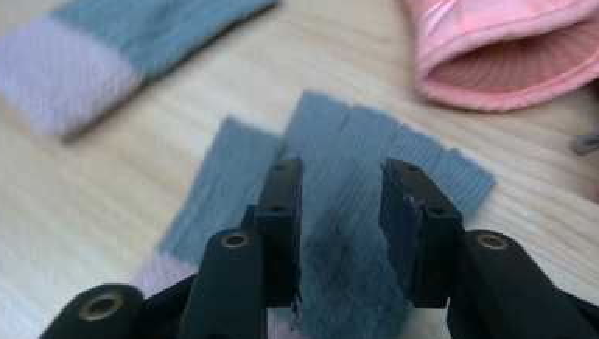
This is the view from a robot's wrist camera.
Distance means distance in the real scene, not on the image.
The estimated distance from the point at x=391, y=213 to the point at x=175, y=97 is 5 in.
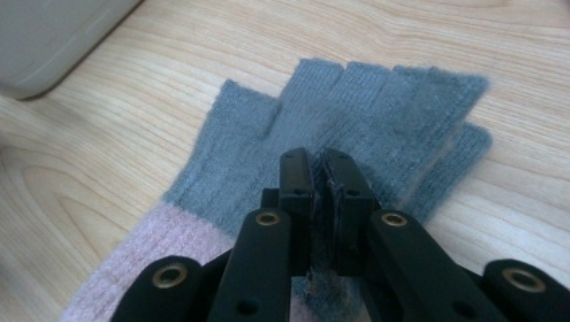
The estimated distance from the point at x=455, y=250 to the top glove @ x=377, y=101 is 3 in.
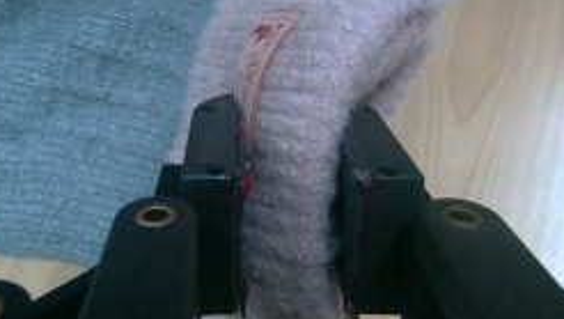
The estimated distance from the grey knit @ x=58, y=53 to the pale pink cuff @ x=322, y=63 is 3 in.
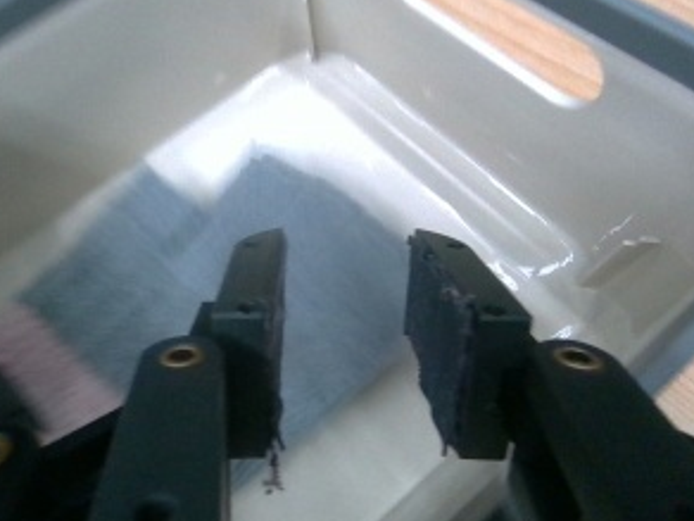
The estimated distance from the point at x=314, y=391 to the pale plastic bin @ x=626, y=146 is 5 in.
